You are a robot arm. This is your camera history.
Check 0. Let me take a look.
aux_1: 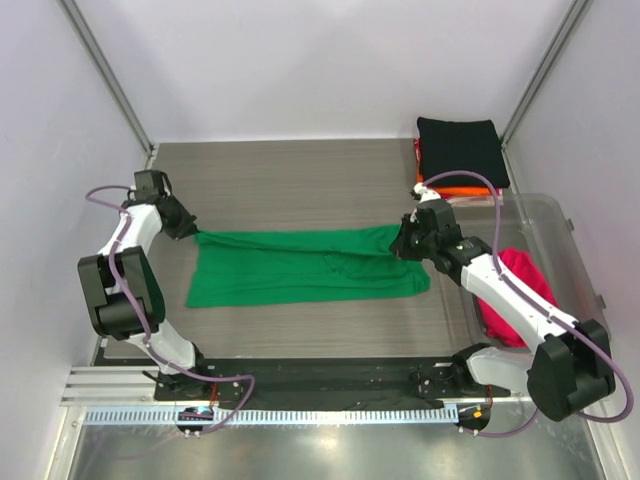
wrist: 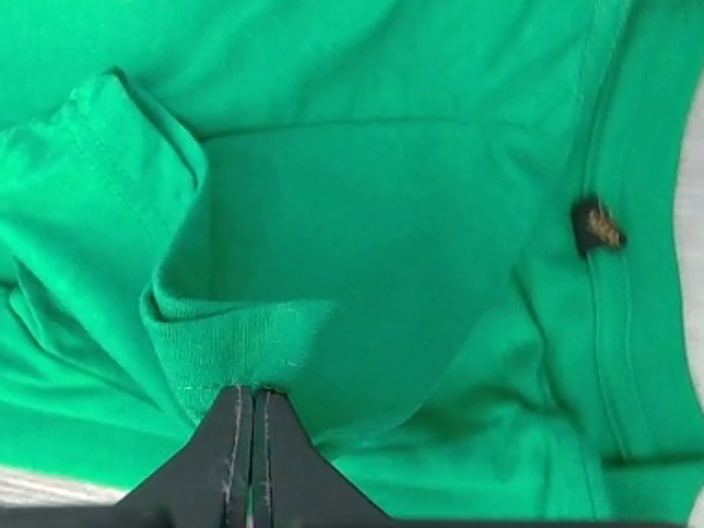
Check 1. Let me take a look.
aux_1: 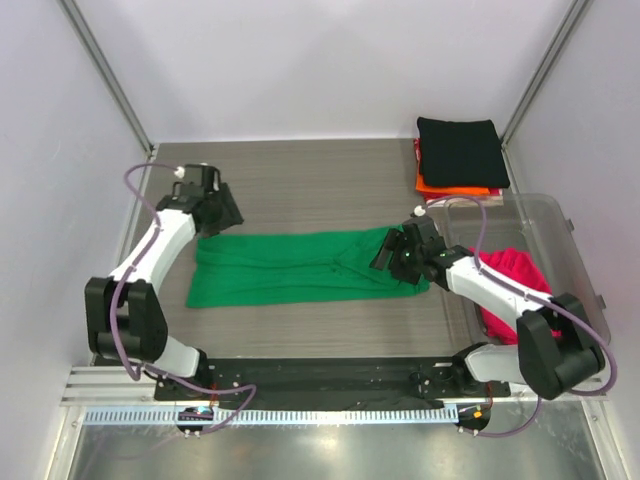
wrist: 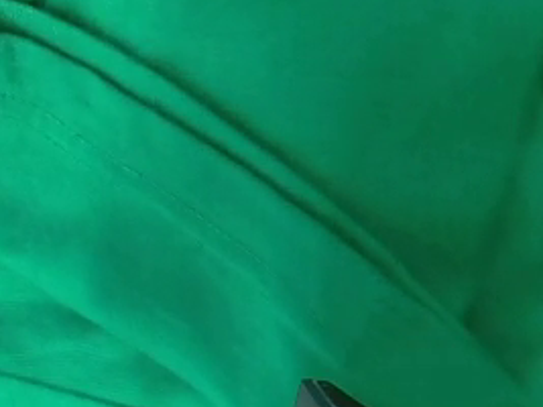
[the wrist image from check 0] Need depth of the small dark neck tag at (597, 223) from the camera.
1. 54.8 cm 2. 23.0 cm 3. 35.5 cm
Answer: 2. 23.0 cm
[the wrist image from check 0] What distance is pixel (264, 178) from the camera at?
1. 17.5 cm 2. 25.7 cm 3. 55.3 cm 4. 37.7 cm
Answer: 2. 25.7 cm
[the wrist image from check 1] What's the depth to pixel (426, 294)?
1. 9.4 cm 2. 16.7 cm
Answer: 2. 16.7 cm
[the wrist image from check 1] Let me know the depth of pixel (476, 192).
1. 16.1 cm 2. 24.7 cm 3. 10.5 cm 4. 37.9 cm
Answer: 1. 16.1 cm
